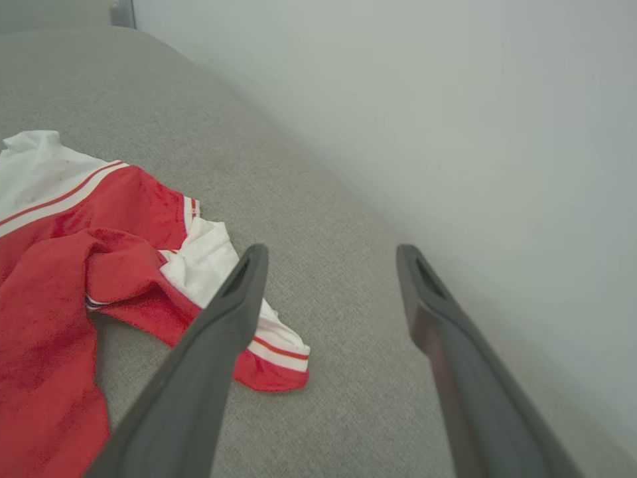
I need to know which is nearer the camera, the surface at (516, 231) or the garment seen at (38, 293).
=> garment seen at (38, 293)
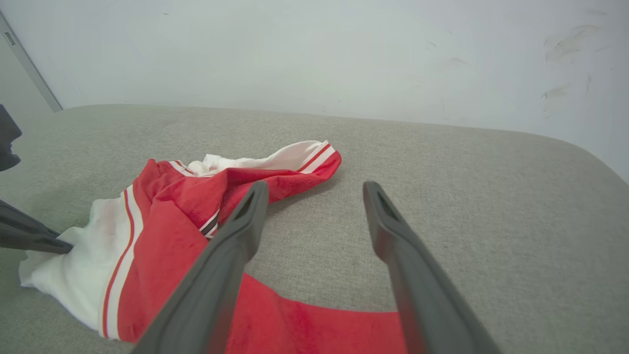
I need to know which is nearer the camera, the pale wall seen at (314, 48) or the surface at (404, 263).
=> surface at (404, 263)
